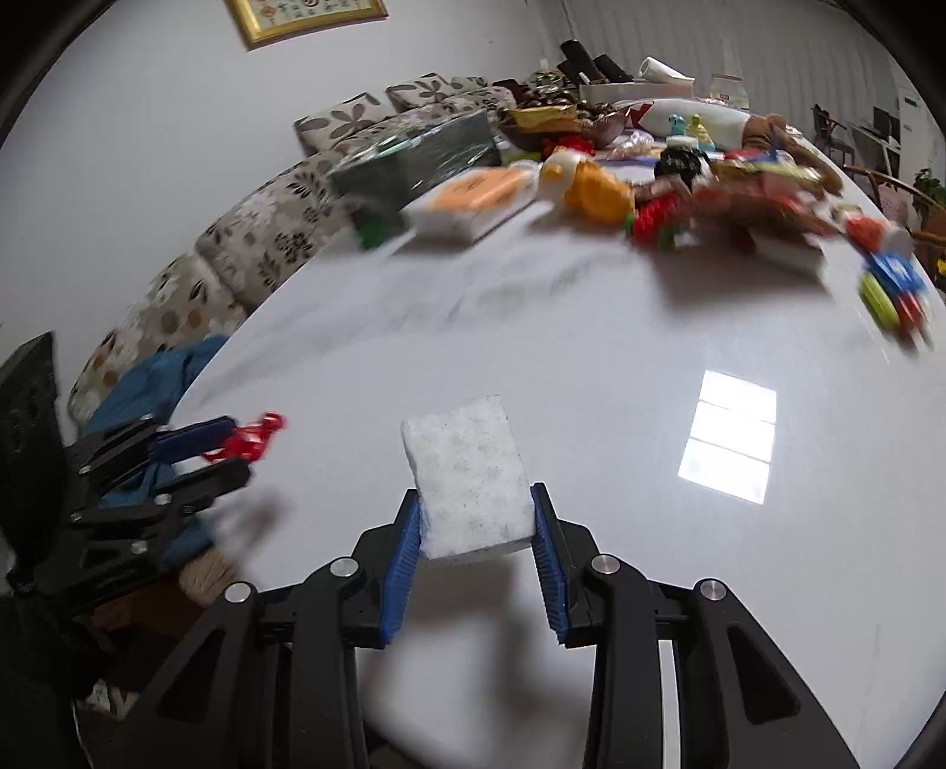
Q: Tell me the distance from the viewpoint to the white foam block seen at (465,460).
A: ~11.6 cm
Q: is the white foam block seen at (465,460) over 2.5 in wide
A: no
